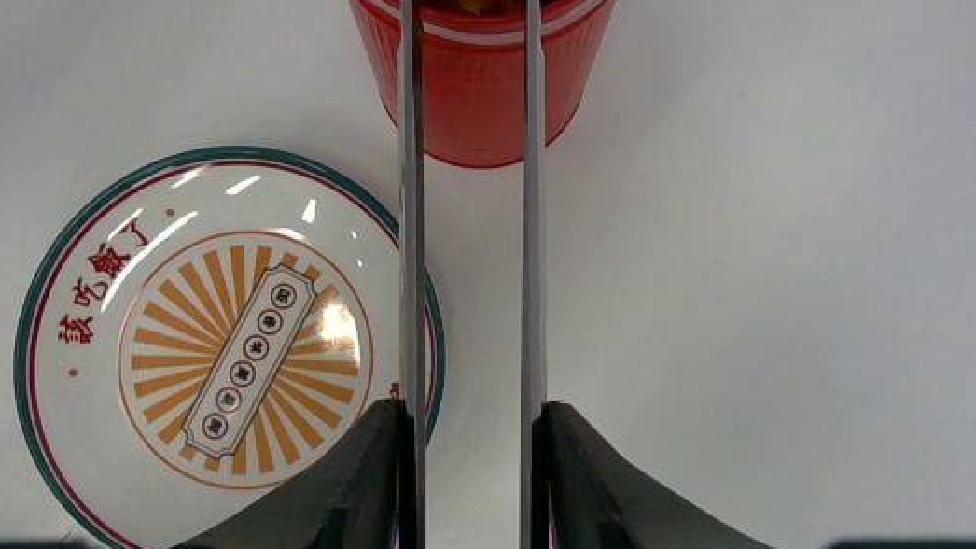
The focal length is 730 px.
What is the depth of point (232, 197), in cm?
35.1
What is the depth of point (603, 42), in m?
0.37
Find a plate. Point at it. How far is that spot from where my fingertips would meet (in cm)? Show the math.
Where the fingertips would meet: at (472, 419), depth ≈ 14.9 cm
Plate: at (209, 320), depth ≈ 35.4 cm
Forward = object depth - fingertip depth = 35.4 - 14.9 = 20.5 cm
Right of the fingertips ≈ -13.0 cm
Down from the fingertips ≈ -2.1 cm
Total distance = √(forward² + right² + down²) = √(20.5² + (-13.0)² + (-2.1)²) = 24.4 cm
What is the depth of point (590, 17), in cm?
23.9
